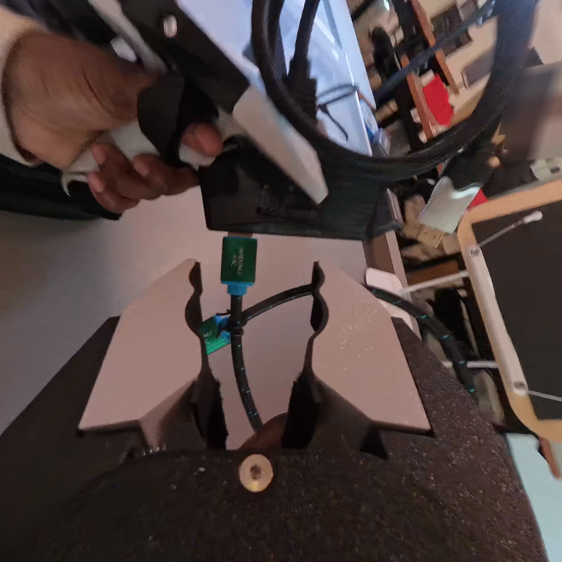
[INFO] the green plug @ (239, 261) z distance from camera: 6.0 inches
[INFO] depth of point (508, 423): 56.7 inches
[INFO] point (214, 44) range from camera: 4.1 inches
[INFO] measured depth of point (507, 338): 16.2 inches
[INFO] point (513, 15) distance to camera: 3.8 inches
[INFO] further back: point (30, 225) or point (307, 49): point (30, 225)
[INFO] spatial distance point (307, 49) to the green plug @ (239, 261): 4.5 inches
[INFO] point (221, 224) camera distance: 5.9 inches
